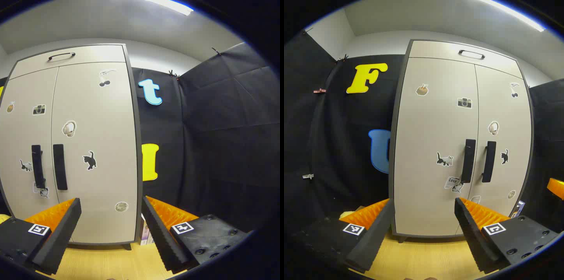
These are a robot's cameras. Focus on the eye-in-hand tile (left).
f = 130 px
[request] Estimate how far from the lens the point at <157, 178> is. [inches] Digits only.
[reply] 32.5
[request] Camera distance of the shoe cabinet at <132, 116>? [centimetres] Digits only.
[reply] 34.7
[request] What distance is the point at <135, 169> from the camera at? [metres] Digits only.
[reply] 0.342
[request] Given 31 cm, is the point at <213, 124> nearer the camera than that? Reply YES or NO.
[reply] NO.
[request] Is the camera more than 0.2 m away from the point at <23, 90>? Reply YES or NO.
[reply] YES.
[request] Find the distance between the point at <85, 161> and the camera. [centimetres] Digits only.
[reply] 30.9
